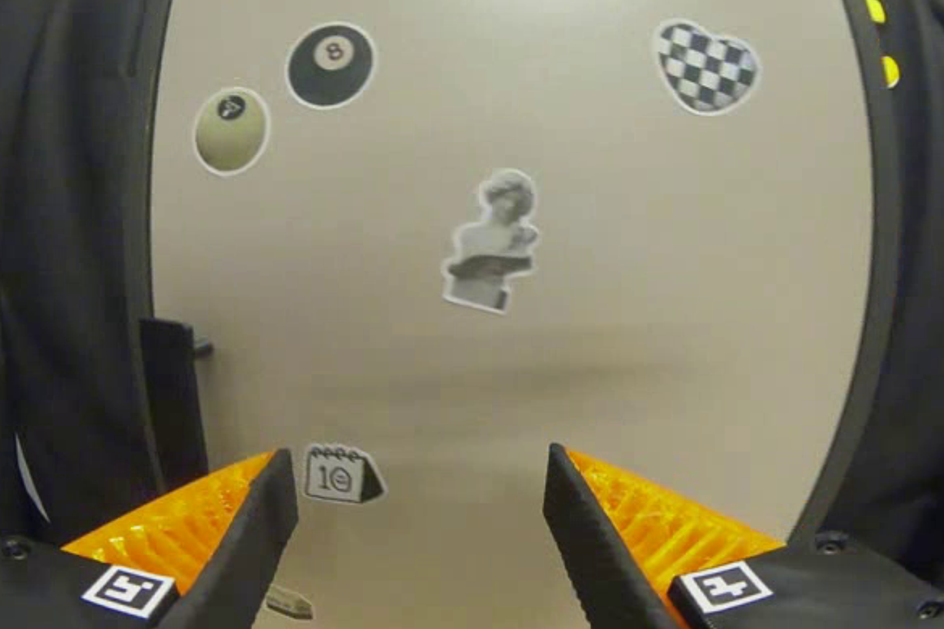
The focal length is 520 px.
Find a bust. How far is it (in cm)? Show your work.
Location: (494, 242)
Edges: (458, 227), (533, 253)
Size in the image = sqrt((533 - 458)**2 + (253 - 227)**2) = 79 px
Physical size ~ 3.4 cm
Distance = focal length * physical size / size in the image = 520 * 3.4 / 79 = 22.4 cm
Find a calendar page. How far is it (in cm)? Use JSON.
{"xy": [339, 473], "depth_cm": 23.7}
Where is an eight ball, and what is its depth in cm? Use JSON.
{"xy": [329, 65], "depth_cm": 22.9}
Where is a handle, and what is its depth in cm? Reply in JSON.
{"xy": [171, 404], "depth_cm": 21.3}
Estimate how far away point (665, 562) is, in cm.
7.8
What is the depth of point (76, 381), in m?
0.73
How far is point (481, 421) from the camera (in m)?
0.22
